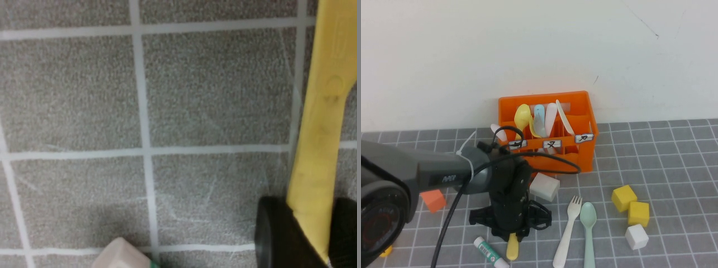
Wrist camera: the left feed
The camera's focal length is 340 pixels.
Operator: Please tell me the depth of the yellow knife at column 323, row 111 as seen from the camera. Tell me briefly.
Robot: Roughly 10.6 centimeters.
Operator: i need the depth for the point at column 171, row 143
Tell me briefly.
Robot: 11.9 centimeters from the camera.
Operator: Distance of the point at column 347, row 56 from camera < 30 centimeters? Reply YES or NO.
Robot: YES
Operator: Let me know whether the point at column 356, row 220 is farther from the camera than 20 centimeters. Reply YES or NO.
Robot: NO
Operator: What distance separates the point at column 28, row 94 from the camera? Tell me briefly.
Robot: I'd estimate 11.4 centimeters.
